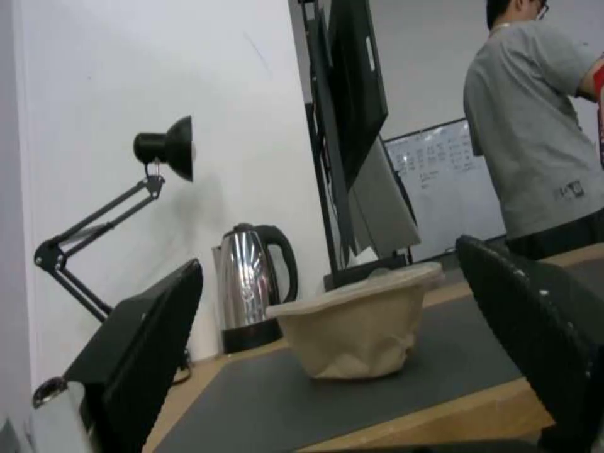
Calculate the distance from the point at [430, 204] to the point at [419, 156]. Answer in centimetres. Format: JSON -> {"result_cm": 34}
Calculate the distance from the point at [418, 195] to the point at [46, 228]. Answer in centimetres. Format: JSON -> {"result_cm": 260}
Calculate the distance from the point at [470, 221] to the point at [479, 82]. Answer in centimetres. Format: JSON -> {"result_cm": 166}
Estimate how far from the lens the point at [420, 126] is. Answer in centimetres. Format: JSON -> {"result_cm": 302}
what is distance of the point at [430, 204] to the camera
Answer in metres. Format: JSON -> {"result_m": 2.73}
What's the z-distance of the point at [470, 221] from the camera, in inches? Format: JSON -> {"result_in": 107}
